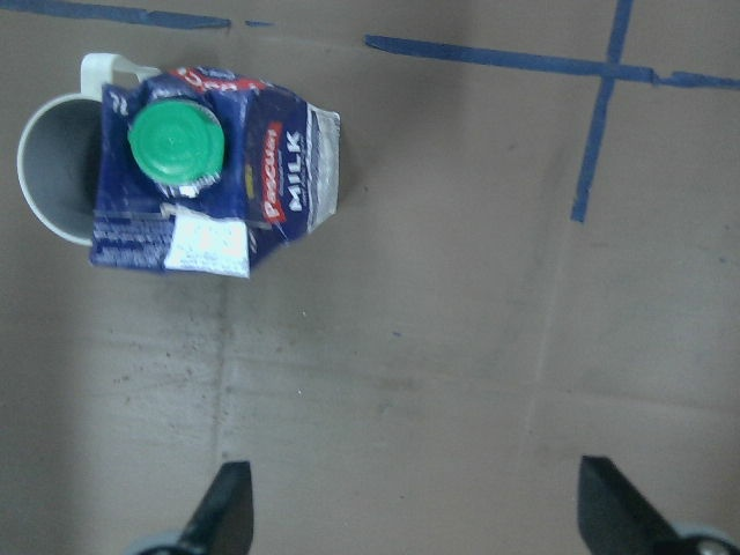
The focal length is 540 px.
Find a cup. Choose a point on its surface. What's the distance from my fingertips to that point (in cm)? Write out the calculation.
Where the fingertips would meet: pixel (411, 471), depth ≈ 16.0 cm
Cup: pixel (58, 161), depth ≈ 31.9 cm
Ahead = object depth - fingertip depth = 31.9 - 16.0 = 15.9 cm
Right of the fingertips ≈ -19.8 cm
Down from the fingertips ≈ -12.7 cm
Total distance = √(ahead² + right² + down²) = √(15.9² + (-19.8)² + (-12.7)²) = 28.4 cm
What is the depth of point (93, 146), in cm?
35.0
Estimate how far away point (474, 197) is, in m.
0.381
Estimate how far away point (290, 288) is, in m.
0.402
